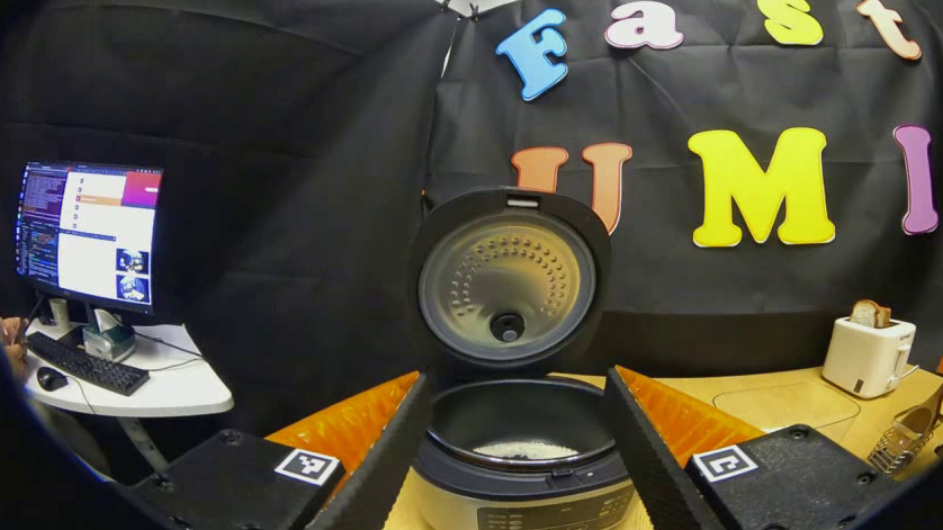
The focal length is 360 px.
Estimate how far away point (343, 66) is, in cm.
79.2
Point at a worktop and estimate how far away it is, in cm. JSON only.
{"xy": [784, 402], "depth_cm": 44.4}
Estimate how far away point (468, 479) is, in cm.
17.0
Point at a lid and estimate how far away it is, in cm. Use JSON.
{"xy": [509, 280], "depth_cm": 35.8}
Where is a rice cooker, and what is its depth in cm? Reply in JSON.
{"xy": [526, 481], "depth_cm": 17.1}
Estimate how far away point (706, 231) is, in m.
0.67
